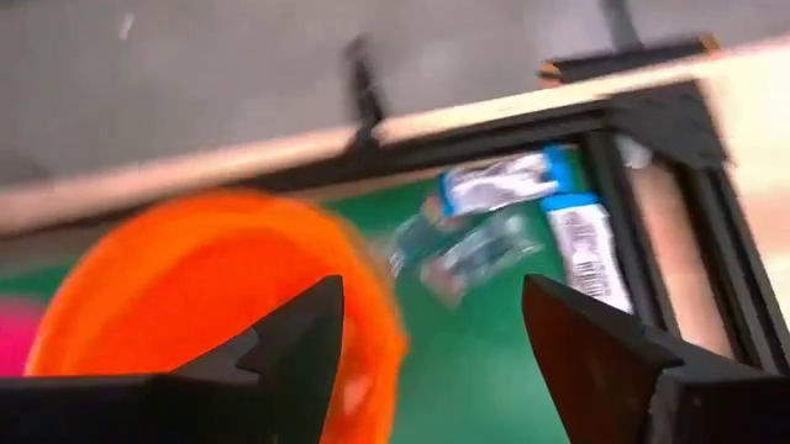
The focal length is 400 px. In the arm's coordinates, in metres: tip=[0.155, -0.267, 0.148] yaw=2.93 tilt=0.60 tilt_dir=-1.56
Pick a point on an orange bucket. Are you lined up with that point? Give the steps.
Orange bucket: at (195, 269)
Going straight down, the gripper lands at: (454, 306)
Error right in the image ≈ -0.116 m
Error up in the image ≈ 0.014 m
Image right, in the arm's axes = (cos(yaw), sin(yaw)) = (cos(2.93), sin(2.93)) = (-0.978, 0.210)
Image up, in the arm's axes = (-sin(yaw), cos(yaw)) = (-0.210, -0.978)
Move = error right * image right + error up * image up = -0.116 * (-0.978, 0.210) + 0.014 * (-0.210, -0.978) = (0.111, -0.038) m
Goal = tip + move = (0.155, -0.267) + (0.111, -0.038) = (0.266, -0.305) m
Distance to move = sqrt(0.111^2 + (-0.038)^2) = 0.117 m
Lined up (within 0.02 m)? 0.117 >= 0.02, so no
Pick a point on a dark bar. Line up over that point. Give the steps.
Dark bar: at (643, 278)
Going straight down, the gripper lands at: (454, 306)
Error right in the image ≈ 0.115 m
Error up in the image ≈ 0.017 m
Image right, in the arm's axes = (cos(yaw), sin(yaw)) = (cos(2.93), sin(2.93)) = (-0.978, 0.210)
Image up, in the arm's axes = (-sin(yaw), cos(yaw)) = (-0.210, -0.978)
Move = error right * image right + error up * image up = 0.115 * (-0.978, 0.210) + 0.017 * (-0.210, -0.978) = (-0.116, 0.008) m
Goal = tip + move = (0.155, -0.267) + (-0.116, 0.008) = (0.039, -0.259) m
Distance to move = sqrt((-0.116)^2 + 0.008^2) = 0.116 m
Already lined up (within 0.02 m)? 0.116 >= 0.02, so no
